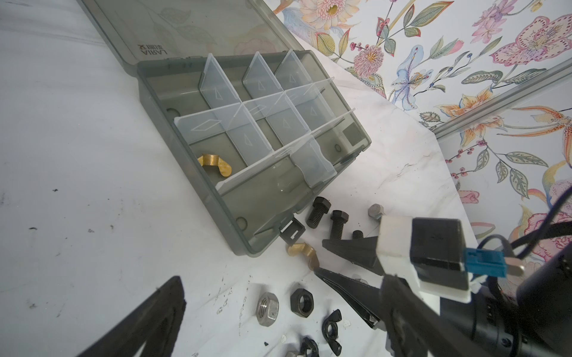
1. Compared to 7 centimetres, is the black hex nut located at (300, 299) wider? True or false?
False.
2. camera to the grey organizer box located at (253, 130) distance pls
Close to 22.2 centimetres.
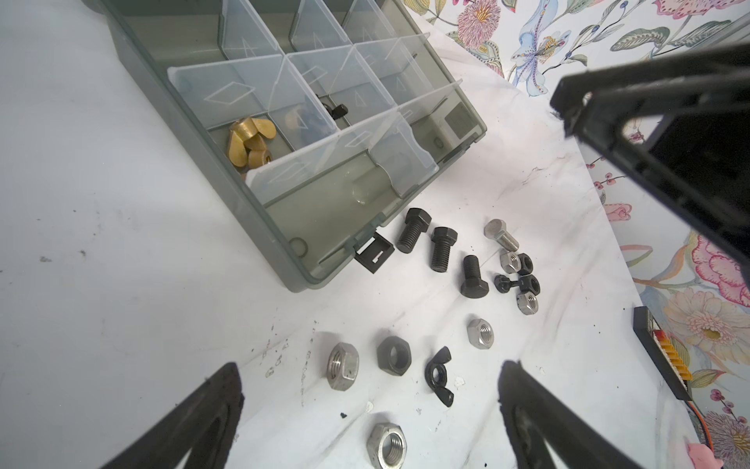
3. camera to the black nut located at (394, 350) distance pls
Close to 20.1 centimetres.
